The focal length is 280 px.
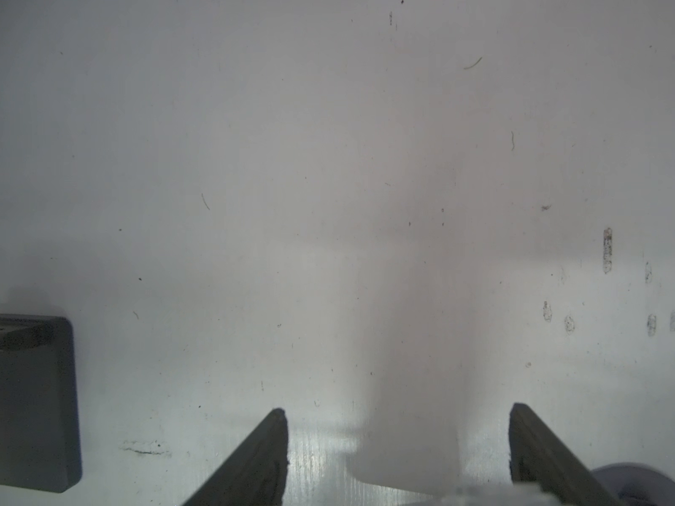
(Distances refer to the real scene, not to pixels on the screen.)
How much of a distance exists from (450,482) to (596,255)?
0.479 feet

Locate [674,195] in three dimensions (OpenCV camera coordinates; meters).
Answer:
(0.170, -0.029, 0.116)

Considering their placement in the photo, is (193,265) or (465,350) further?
(193,265)

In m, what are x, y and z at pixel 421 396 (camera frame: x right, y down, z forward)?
(0.049, 0.079, 0.156)

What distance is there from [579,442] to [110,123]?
338 millimetres

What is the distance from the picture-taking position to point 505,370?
0.141 metres

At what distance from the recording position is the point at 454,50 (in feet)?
0.498

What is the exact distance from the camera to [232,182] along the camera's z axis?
19.2 centimetres

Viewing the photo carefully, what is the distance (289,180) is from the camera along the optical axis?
7.12 inches

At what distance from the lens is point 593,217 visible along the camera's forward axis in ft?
0.421

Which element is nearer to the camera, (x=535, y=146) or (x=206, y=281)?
(x=535, y=146)

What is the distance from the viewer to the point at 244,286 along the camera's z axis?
190 mm

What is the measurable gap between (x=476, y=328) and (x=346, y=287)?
7.7cm

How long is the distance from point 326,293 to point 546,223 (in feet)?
0.425

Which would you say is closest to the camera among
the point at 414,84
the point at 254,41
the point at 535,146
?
the point at 535,146

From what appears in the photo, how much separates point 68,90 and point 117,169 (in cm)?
5.9

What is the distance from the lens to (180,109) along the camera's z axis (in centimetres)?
20.3

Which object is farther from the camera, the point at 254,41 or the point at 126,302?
the point at 126,302

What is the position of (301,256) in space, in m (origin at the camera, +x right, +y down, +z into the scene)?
(-0.020, 0.003, 0.178)

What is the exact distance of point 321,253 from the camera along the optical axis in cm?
17.4

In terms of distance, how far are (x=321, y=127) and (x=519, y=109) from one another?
0.365ft

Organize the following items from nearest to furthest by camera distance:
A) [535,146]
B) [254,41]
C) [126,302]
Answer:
1. [535,146]
2. [254,41]
3. [126,302]

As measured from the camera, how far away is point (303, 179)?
0.584 feet
